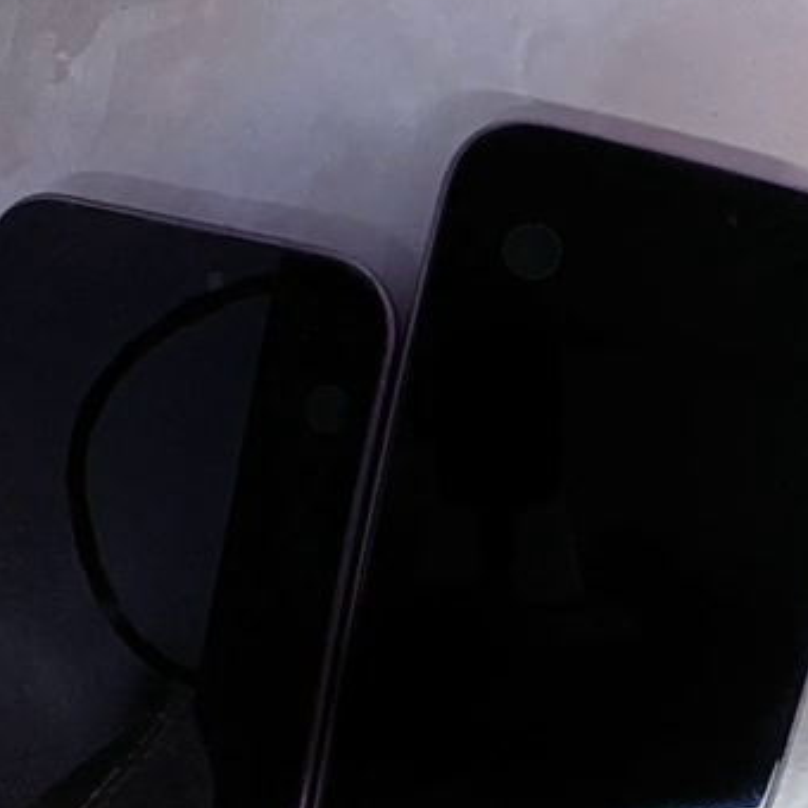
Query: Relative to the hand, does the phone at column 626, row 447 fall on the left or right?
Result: right
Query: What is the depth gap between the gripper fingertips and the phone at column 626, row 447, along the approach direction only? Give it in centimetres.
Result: 3.8 centimetres
